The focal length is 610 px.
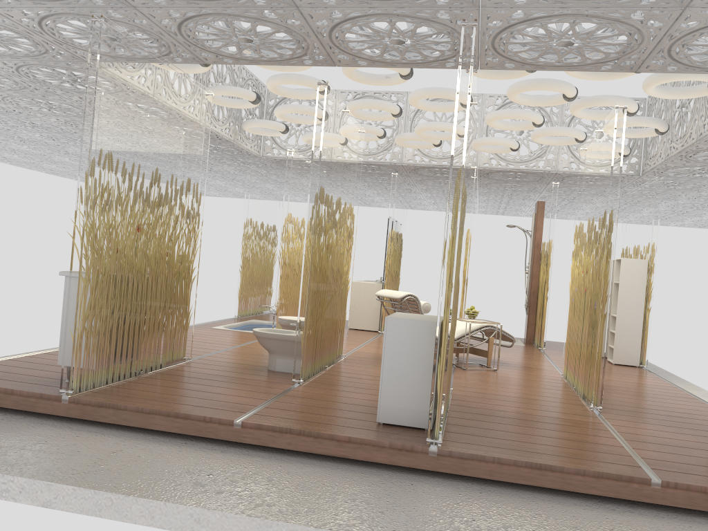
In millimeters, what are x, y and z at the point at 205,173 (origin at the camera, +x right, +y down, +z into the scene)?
(-1429, -885, 5881)

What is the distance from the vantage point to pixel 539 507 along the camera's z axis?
3311 millimetres

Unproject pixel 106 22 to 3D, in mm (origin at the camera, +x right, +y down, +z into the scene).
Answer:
(-1700, -1667, 4205)

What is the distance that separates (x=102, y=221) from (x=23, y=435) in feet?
4.92

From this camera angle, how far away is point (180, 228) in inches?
216

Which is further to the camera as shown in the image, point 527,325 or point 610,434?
point 527,325

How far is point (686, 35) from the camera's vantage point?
4143 millimetres

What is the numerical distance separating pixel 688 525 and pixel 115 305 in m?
3.95

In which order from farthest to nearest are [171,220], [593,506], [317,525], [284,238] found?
[284,238] > [171,220] > [593,506] > [317,525]

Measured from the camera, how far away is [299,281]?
9.36 m

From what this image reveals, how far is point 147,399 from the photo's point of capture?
430 cm

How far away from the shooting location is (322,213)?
5422 millimetres

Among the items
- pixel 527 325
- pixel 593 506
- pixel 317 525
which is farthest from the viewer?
pixel 527 325

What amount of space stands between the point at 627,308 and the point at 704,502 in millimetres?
5433

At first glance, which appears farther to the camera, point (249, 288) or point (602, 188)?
point (249, 288)

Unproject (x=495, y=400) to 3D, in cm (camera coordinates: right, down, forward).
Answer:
(122, 116, 528)

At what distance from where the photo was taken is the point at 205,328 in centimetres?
870

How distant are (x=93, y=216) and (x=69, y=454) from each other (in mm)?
1606

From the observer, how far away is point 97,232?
430cm

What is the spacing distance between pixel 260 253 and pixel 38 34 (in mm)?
6275

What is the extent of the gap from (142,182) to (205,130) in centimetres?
121

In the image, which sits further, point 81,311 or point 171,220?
point 171,220

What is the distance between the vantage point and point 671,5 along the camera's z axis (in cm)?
373
